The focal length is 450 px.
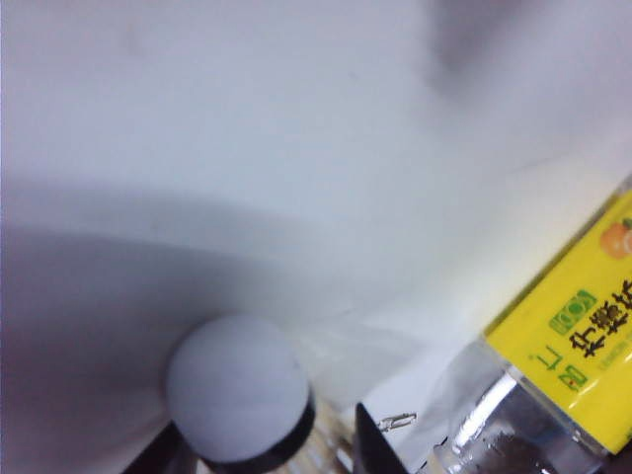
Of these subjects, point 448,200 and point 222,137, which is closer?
point 222,137

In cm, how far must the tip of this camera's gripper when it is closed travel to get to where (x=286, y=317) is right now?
2.2

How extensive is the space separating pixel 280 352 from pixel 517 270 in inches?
4.71

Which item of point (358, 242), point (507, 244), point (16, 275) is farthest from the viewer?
point (507, 244)

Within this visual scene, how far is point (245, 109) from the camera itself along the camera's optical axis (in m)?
0.072

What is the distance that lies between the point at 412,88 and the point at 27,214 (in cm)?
7.0

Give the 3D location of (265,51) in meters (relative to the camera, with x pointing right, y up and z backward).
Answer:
(-0.009, 0.028, -0.068)

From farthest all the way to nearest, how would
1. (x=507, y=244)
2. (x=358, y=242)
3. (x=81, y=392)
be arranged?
(x=507, y=244) > (x=358, y=242) > (x=81, y=392)

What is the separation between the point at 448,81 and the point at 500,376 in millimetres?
130

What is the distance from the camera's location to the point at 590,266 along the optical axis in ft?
0.561

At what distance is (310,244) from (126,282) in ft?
0.125

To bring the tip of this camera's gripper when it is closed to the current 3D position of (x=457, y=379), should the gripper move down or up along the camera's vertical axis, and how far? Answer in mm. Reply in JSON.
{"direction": "down", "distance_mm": 26}

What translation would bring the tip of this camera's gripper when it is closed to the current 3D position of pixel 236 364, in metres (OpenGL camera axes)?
(-0.007, 0.013, 0.012)

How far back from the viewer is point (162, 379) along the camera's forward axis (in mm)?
98

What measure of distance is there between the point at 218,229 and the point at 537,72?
84mm

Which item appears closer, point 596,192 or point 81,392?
point 81,392

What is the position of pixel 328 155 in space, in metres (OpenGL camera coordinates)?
(0.001, 0.016, -0.087)

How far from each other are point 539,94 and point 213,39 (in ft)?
0.286

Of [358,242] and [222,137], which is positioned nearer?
[222,137]

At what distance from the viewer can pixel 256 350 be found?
86 millimetres

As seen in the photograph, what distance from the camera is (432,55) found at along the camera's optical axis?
0.285ft

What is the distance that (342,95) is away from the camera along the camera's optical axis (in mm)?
81

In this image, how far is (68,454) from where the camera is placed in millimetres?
96

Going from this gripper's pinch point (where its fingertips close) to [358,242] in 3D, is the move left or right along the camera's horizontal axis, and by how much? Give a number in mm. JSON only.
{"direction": "right", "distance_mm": 18}

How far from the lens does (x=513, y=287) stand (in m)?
0.183

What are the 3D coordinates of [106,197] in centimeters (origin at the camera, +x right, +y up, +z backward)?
(-3.2, 0.6, -6.8)

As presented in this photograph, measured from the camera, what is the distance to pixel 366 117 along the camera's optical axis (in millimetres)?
87
